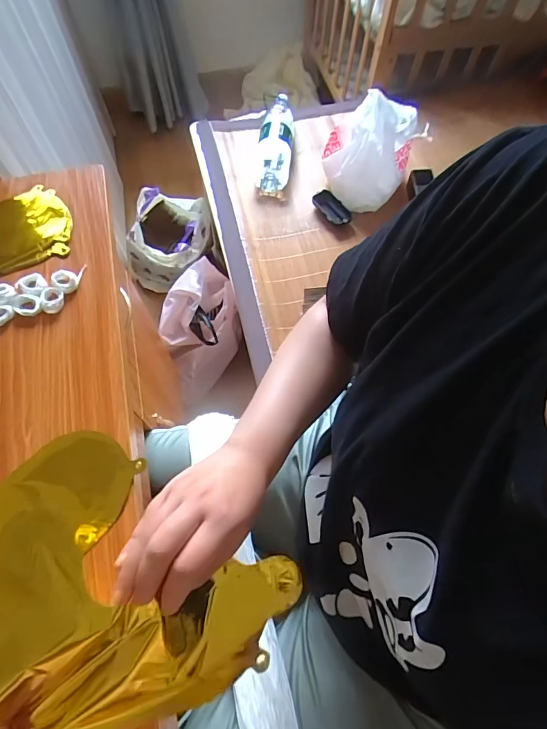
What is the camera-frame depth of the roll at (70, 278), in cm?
49.9
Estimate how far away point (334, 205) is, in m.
0.974
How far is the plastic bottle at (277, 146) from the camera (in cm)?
107.7
